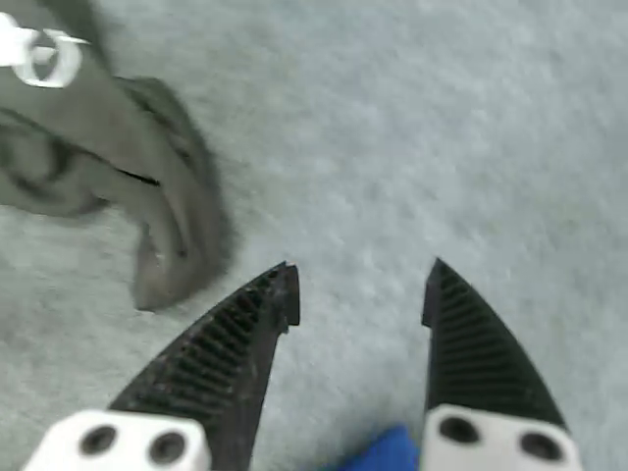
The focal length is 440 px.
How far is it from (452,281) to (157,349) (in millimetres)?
210

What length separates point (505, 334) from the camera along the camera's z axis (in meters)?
0.098

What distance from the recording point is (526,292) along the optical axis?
0.282 m

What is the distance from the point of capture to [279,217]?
25.9cm

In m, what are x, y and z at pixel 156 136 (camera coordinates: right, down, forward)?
(-0.077, -0.046, 0.225)

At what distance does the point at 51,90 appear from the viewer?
7.59 inches

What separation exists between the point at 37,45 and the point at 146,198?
0.280ft

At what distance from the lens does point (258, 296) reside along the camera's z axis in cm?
12.0

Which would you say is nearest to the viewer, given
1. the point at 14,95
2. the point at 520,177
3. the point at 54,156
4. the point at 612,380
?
the point at 14,95

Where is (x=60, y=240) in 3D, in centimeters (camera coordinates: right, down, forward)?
(-14.0, 0.7, 25.3)

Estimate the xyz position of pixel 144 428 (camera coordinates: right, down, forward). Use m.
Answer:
(-0.027, 0.033, 0.075)

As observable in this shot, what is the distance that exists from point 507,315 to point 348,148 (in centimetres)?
14.8

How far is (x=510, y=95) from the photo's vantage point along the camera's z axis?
0.252m

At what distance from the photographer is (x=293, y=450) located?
0.974 ft

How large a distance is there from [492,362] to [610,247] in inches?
9.62

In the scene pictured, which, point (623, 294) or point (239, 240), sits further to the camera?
point (623, 294)

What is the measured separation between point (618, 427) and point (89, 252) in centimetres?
37.3

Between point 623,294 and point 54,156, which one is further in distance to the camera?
point 623,294

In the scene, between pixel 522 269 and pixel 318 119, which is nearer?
pixel 318 119

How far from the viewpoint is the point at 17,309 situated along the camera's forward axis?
0.854 ft

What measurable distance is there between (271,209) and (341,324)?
8.5 centimetres

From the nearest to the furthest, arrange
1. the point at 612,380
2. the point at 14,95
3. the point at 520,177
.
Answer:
the point at 14,95, the point at 520,177, the point at 612,380

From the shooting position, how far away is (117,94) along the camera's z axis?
0.685ft
